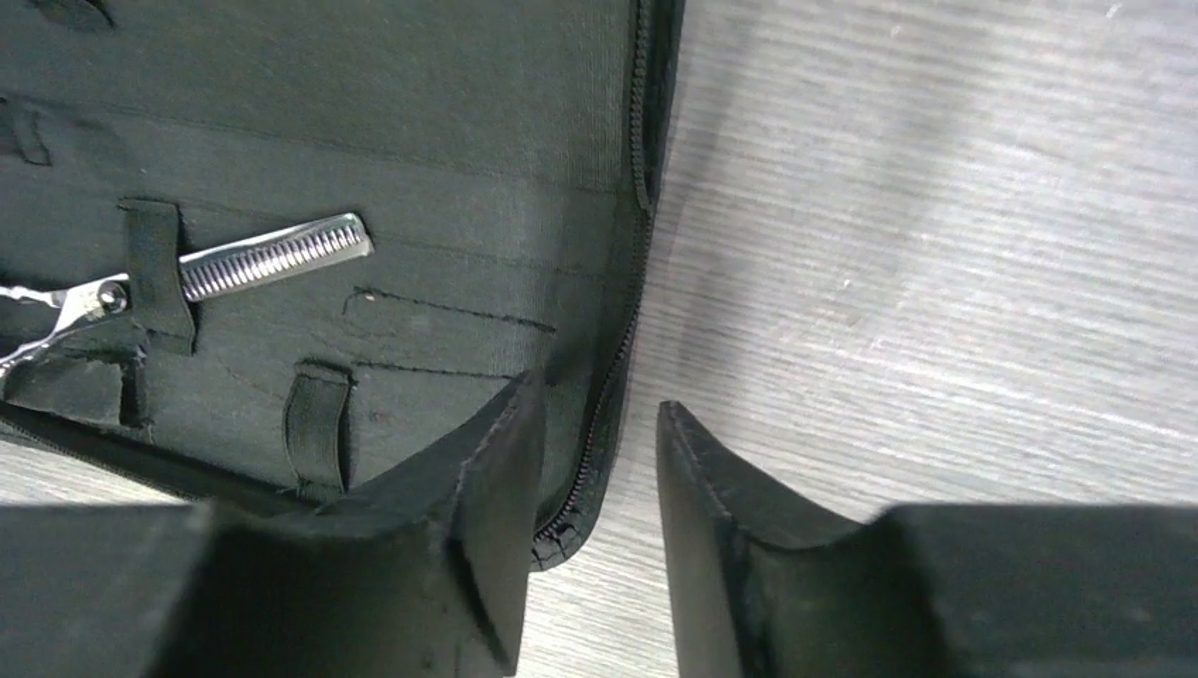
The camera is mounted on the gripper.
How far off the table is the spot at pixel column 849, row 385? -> 0.0 centimeters.
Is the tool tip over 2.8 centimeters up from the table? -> No.
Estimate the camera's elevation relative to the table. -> 14.8 centimeters.
